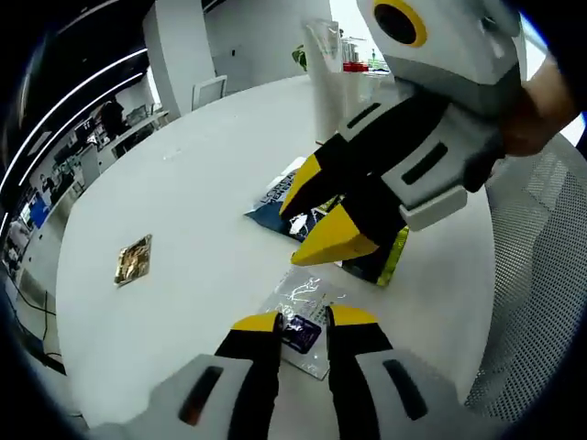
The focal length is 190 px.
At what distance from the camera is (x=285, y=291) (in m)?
0.141

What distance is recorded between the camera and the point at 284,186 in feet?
0.723

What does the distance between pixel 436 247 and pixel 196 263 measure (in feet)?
0.747

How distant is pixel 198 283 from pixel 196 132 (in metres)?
0.493

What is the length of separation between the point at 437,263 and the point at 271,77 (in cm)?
316.3

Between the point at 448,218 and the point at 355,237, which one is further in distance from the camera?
the point at 448,218

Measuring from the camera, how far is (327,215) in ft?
0.321

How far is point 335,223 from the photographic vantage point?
92mm

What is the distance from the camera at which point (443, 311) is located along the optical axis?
0.348ft

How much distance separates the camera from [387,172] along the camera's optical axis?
3.18 inches

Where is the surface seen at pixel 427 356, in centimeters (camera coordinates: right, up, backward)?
(9.1, -9.6, -8.7)

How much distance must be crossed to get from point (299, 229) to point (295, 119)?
322mm

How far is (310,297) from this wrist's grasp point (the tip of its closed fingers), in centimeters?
1.7

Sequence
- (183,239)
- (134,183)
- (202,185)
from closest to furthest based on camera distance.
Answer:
(183,239)
(202,185)
(134,183)

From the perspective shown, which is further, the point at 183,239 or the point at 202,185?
the point at 202,185

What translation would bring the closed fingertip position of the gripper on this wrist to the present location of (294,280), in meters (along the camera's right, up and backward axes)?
(0.000, 0.003, -0.021)

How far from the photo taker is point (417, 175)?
0.071 metres

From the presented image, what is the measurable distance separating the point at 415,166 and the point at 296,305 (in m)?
0.117

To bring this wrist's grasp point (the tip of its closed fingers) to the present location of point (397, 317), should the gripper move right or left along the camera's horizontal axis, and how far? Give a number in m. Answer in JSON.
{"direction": "right", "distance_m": 0.074}

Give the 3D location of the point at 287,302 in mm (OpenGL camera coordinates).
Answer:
(-8, -62, -134)

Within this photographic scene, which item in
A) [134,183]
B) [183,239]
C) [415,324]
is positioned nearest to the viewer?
[415,324]

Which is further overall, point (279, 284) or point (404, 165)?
point (279, 284)

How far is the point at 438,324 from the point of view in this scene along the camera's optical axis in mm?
101

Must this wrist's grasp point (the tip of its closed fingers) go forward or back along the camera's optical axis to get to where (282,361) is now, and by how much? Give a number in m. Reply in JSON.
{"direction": "back", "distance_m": 0.020}

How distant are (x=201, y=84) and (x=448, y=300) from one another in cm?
130.6

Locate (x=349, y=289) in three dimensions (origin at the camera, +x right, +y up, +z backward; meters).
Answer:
(0.039, -0.052, -0.135)

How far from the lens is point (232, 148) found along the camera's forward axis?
1.086 feet
